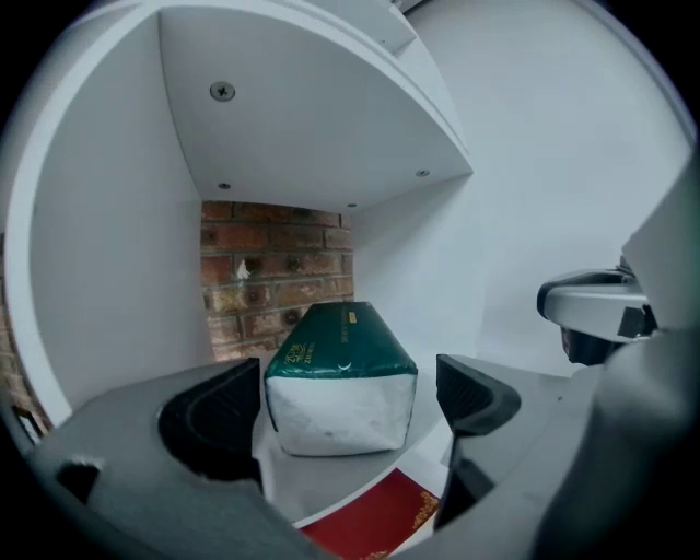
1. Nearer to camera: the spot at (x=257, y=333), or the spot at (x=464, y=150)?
Closer: the spot at (x=464, y=150)
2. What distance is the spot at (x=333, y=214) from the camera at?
Estimated at 0.396m.
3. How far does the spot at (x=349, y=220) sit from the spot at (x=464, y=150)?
Just about 0.326m.
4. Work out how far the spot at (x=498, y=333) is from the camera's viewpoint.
I'd estimate 0.142m.
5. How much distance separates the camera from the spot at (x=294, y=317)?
About 0.352m from the camera.
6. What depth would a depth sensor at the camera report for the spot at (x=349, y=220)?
Its depth is about 0.431m.
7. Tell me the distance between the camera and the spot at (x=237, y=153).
0.106m, roughly.
